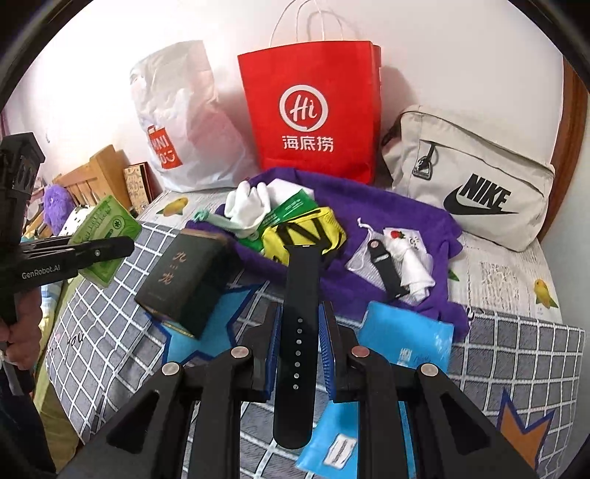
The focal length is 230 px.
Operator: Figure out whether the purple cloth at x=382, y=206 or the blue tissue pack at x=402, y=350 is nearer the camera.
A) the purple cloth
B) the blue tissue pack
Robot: B)
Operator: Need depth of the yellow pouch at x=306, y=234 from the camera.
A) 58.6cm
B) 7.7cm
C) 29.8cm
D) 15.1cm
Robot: C)
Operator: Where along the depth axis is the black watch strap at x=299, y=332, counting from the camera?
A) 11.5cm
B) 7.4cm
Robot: A)
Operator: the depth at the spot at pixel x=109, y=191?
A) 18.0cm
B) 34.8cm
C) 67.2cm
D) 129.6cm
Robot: C)
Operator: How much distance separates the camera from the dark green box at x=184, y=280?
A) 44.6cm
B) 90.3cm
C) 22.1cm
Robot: C)
